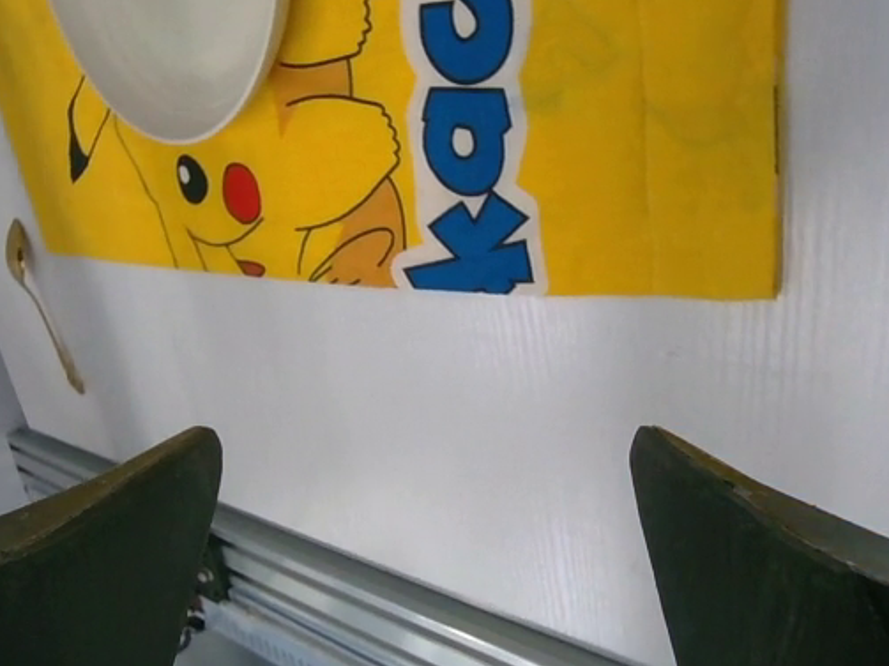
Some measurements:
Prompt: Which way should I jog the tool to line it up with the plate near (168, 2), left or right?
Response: left

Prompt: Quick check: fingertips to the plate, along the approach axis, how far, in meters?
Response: 0.295 meters

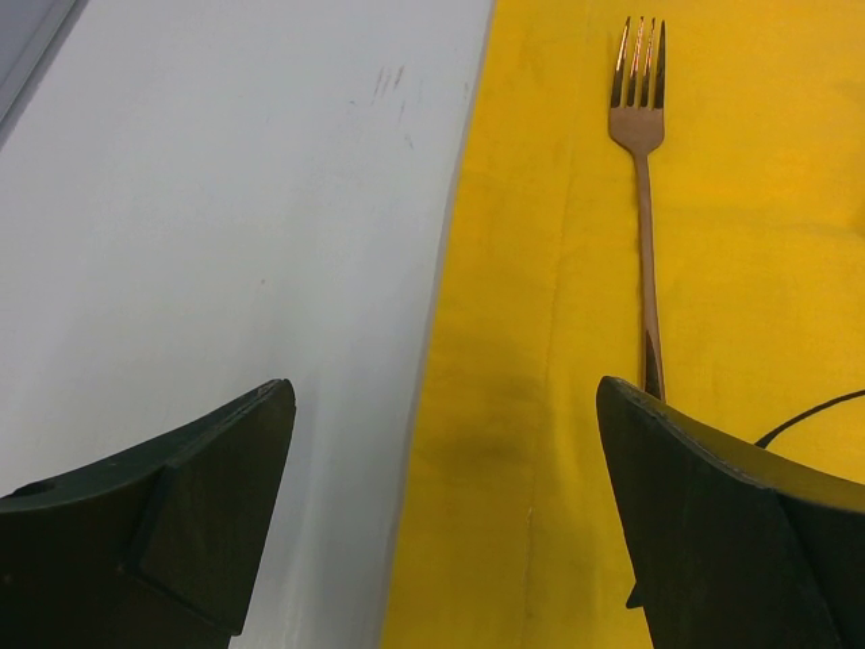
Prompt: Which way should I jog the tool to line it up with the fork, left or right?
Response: right

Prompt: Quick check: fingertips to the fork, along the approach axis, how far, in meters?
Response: 0.131 meters

